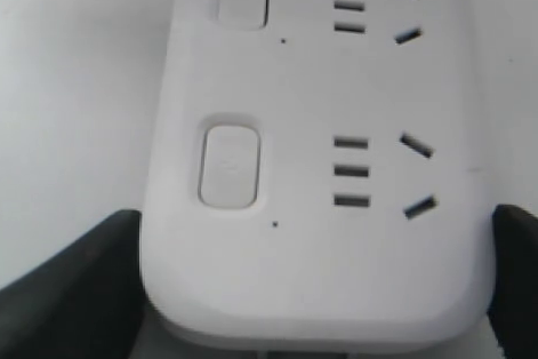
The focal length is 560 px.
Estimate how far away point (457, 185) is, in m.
0.109
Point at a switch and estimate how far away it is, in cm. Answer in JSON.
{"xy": [230, 169], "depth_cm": 10.4}
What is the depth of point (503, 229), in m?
0.111
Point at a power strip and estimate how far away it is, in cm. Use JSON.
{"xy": [319, 205], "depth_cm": 10.3}
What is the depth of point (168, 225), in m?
0.099
